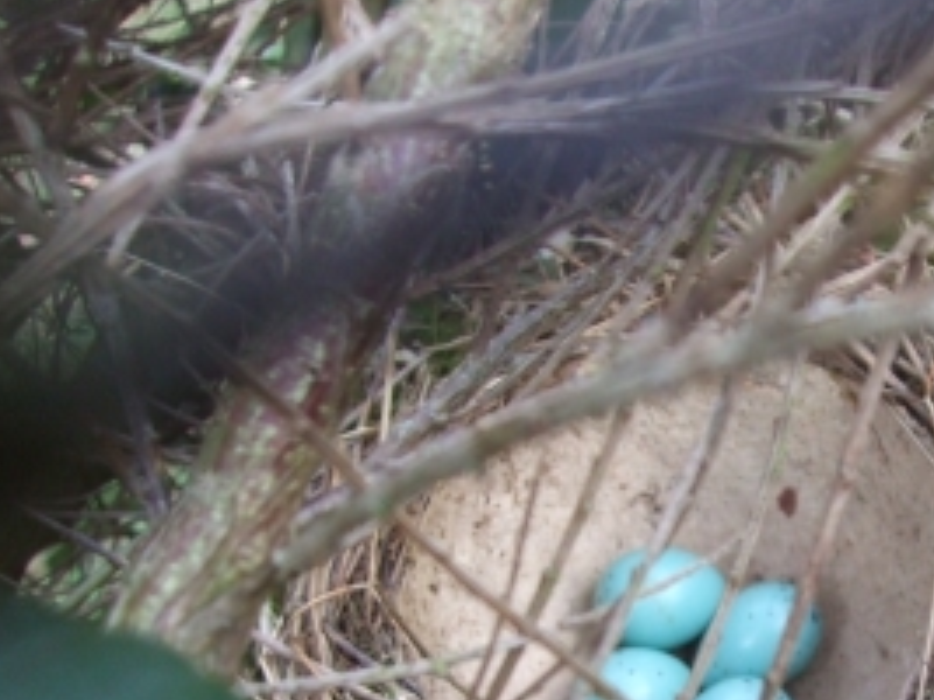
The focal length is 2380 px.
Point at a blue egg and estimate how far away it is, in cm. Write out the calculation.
Position in the image: (666, 596)
Opposite edges: (599, 596), (722, 596)
Size in pixels = 722 - 599 = 123 px
Real size: about 2.3 cm
Distance from the camera = focal length * real size / size in pixels = 2380 * 2.3 / 123 = 44.5 cm
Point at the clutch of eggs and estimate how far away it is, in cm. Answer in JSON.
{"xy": [725, 677], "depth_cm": 44.3}
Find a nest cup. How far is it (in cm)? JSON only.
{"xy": [722, 526], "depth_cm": 46.8}
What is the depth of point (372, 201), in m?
0.33
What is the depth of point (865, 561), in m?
0.45
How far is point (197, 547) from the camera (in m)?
0.30
